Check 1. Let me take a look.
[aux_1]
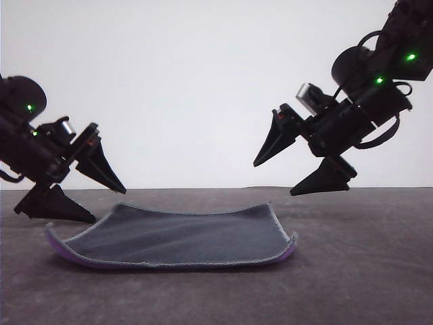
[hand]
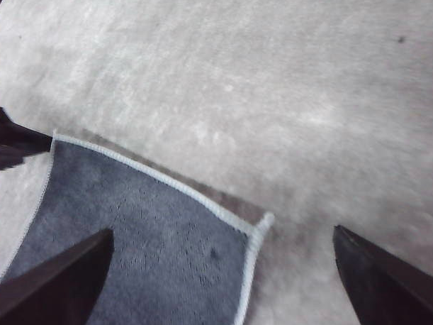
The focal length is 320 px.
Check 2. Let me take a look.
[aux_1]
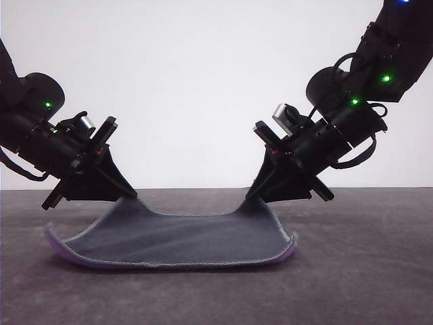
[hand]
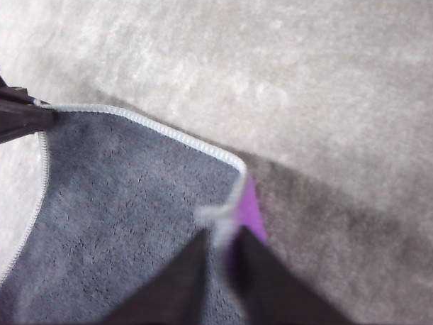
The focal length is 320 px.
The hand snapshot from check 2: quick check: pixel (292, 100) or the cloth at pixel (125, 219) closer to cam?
Should be pixel (292, 100).
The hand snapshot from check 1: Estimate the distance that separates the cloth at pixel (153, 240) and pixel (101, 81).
Just about 0.198 m.
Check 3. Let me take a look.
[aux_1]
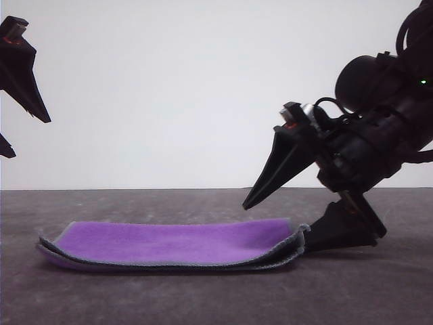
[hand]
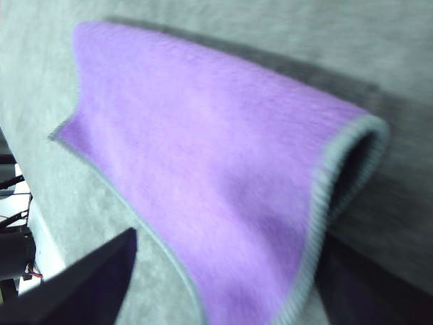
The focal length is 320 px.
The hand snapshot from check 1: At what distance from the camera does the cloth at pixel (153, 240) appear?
Its depth is about 0.228 m.
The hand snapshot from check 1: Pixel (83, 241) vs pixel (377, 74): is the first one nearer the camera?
Yes.
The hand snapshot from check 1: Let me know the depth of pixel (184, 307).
Roughly 0.196 m.
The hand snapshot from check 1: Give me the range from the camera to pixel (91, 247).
0.106 m or so.
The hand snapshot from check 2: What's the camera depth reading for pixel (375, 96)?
Close to 0.134 m.
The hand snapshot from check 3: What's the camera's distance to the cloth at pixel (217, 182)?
It's about 0.146 m away.
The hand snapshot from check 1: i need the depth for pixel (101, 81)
It's 0.344 m away.
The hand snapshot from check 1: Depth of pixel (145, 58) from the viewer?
Around 0.311 m.
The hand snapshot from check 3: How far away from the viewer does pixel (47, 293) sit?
0.079 m or so.
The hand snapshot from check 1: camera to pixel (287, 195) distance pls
0.182 m, roughly.
